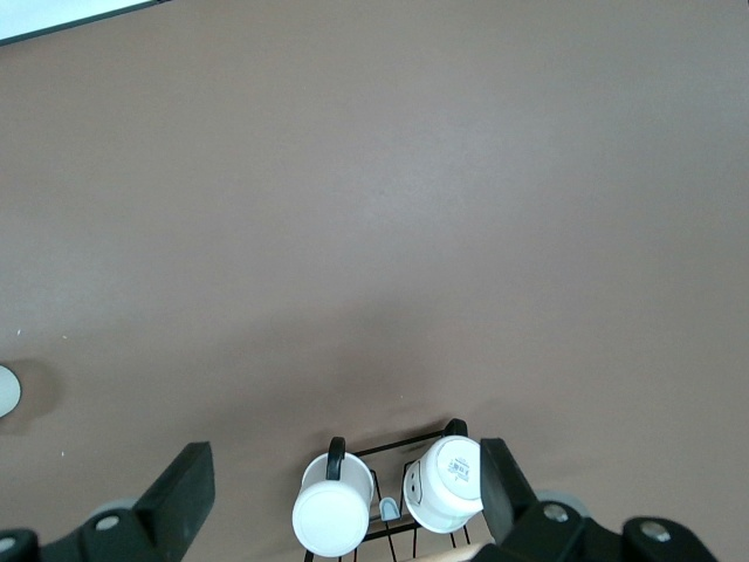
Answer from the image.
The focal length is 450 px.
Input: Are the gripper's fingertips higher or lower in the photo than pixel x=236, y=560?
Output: higher
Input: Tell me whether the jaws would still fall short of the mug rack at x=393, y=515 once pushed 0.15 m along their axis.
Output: yes
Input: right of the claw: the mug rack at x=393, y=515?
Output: yes
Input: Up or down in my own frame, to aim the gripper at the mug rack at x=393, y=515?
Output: down
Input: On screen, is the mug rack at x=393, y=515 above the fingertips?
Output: no
